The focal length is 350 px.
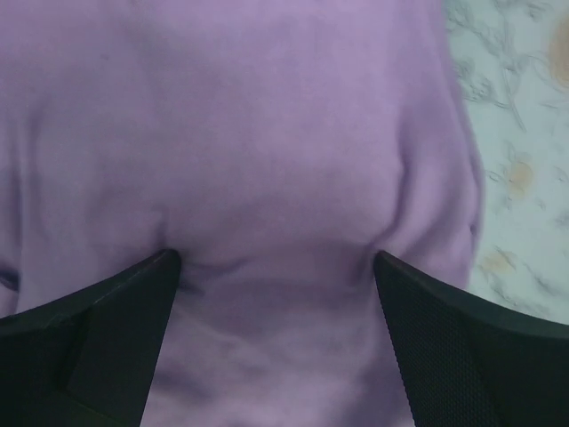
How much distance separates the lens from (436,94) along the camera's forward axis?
0.496ft

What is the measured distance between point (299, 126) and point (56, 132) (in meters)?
0.097

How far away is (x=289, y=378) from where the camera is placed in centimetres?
16.1

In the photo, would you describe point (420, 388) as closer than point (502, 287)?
Yes

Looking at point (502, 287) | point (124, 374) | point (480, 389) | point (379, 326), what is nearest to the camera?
point (480, 389)

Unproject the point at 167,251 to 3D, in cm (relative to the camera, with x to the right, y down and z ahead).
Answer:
(-4.5, 1.4, 14.2)

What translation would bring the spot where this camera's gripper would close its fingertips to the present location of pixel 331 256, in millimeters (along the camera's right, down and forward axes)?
(25, -1, 4)

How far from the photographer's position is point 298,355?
0.523ft

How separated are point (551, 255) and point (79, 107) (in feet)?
0.805

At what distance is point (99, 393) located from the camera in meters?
0.085

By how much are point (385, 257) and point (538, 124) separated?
11.8cm

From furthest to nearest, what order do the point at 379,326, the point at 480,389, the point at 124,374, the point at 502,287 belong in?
the point at 502,287, the point at 379,326, the point at 124,374, the point at 480,389

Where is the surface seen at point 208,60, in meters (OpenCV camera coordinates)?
(-0.028, -0.062, 0.139)

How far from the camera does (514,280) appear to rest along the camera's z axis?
0.628 ft

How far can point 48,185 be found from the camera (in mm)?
138

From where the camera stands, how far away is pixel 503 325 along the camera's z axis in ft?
0.236

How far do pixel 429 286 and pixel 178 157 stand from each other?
0.104 metres

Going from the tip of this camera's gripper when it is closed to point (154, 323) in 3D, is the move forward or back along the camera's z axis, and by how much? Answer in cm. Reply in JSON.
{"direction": "back", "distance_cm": 2.7}

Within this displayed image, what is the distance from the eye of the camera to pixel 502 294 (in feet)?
0.631

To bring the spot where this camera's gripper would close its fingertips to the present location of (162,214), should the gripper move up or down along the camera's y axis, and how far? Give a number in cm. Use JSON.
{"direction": "up", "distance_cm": 1.9}

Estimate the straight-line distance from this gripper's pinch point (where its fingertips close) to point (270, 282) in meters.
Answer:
0.011

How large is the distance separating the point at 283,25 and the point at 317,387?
0.161 metres

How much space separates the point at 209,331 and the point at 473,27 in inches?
7.34

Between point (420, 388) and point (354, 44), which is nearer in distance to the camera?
point (420, 388)

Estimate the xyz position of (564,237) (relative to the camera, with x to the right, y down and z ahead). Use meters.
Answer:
(0.158, 0.011, 0.190)

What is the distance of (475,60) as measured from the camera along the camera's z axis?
0.544 feet

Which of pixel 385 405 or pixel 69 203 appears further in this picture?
pixel 385 405
